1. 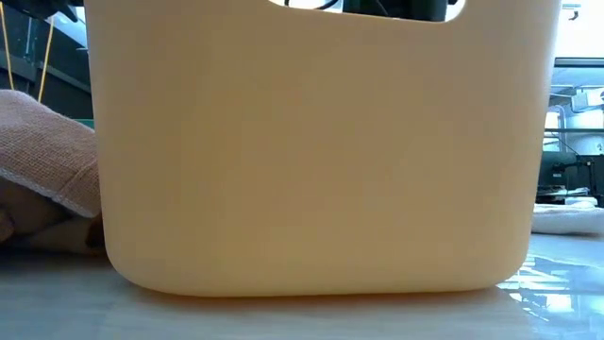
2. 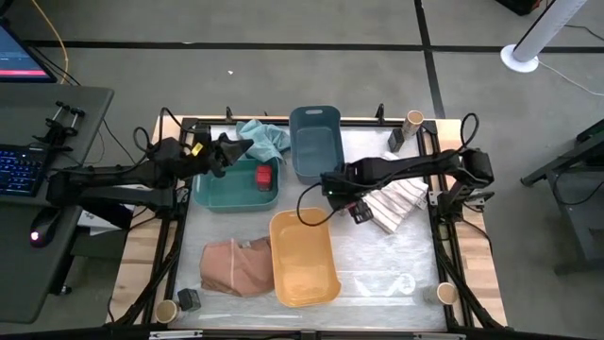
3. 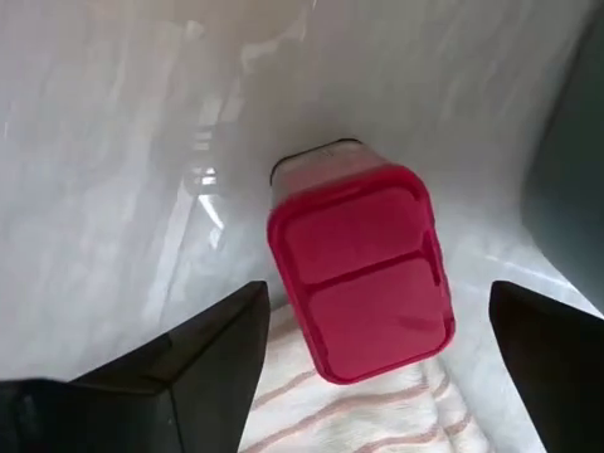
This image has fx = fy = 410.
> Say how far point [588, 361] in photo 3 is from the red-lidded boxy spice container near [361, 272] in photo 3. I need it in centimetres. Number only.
5.9
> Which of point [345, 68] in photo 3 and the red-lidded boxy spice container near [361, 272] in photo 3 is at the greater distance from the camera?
point [345, 68] in photo 3
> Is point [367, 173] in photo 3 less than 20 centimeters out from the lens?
Yes
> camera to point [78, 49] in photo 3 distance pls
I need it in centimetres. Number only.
17.1
